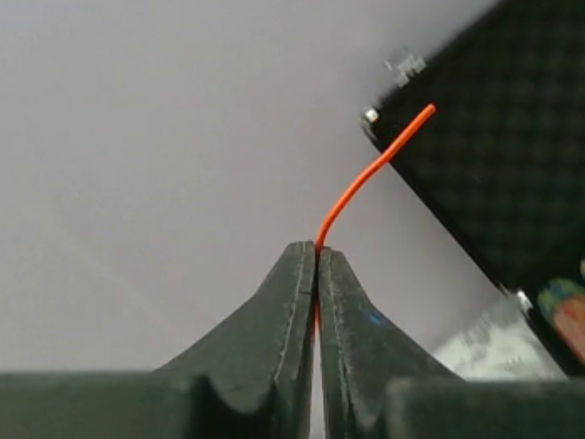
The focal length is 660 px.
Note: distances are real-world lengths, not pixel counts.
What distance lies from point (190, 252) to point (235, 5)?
0.691ft

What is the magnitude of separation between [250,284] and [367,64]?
8.62 inches

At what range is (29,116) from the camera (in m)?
0.51

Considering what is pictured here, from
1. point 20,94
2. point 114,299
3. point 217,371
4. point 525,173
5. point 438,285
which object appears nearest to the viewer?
point 217,371

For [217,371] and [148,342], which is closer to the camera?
[217,371]

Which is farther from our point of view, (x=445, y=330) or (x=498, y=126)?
(x=445, y=330)

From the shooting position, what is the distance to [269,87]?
533 millimetres

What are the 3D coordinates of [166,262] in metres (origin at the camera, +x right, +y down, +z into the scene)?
(-0.108, 0.036, 0.575)

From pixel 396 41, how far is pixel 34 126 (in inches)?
11.67

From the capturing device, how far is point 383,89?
549 mm

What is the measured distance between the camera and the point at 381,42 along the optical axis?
0.53m

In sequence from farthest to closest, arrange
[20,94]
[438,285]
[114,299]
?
[438,285]
[114,299]
[20,94]

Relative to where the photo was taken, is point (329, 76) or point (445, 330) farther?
point (445, 330)

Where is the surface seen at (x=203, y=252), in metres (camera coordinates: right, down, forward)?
(-0.076, 0.028, 0.578)

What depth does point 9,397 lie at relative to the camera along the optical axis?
0.04 metres

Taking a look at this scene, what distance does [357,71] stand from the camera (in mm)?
540

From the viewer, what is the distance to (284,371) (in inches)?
3.14

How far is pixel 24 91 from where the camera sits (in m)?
0.50

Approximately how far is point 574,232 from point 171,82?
1.171 feet

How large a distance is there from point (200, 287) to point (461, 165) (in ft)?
0.82

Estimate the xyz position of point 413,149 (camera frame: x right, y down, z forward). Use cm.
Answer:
(9.9, -5.7, 53.0)

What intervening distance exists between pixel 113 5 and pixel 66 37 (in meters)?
0.04

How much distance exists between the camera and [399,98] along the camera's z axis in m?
0.51
